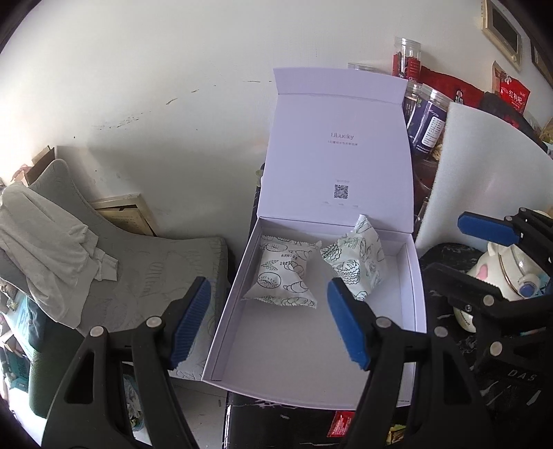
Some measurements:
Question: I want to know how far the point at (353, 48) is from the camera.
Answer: 11.7 in or so.

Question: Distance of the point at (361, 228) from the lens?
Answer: It's about 9.8 in away.

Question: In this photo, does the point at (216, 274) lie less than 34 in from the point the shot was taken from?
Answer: yes

